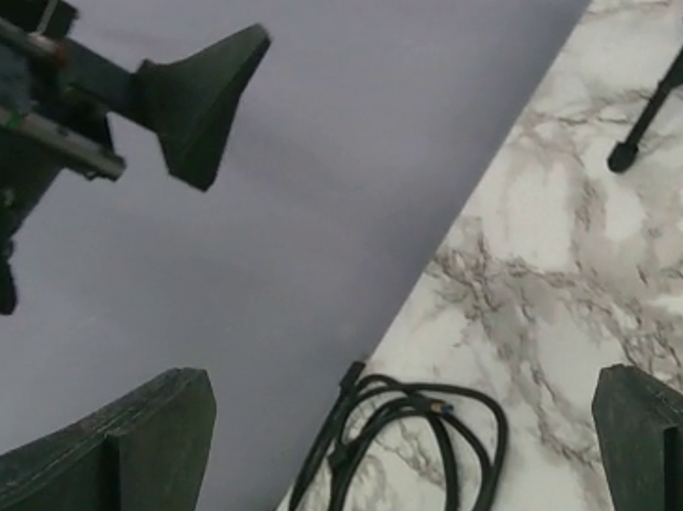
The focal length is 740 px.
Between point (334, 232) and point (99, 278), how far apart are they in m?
0.188

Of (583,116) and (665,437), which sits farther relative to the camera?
(583,116)

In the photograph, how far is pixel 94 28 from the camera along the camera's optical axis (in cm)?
52.6

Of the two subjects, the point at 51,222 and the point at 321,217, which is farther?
the point at 321,217

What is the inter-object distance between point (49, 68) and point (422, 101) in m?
0.331

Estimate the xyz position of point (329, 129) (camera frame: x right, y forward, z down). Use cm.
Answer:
(-0.8, 60.0, -10.1)

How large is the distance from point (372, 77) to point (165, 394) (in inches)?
19.71

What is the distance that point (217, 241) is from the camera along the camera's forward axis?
60.3cm

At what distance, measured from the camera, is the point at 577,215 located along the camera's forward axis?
495 millimetres

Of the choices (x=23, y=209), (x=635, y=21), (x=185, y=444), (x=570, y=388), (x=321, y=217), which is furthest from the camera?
(x=321, y=217)

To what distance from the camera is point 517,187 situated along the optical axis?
22.13 inches

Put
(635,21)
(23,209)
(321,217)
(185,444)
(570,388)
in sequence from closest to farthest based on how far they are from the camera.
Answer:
(185,444) → (23,209) → (570,388) → (635,21) → (321,217)

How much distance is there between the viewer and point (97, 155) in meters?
0.337

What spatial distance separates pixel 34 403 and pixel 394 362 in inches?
11.22

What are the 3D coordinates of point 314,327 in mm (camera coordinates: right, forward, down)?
(-23, 655, 64)

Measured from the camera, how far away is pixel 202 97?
341 mm

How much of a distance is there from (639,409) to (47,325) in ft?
1.775

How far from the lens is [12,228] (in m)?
0.367

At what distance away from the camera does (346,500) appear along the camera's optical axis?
57.7cm

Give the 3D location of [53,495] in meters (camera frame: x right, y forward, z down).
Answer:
(-0.034, 0.090, 0.029)

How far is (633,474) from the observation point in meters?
0.118

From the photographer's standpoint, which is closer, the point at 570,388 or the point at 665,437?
the point at 665,437

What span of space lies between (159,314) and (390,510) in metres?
0.241
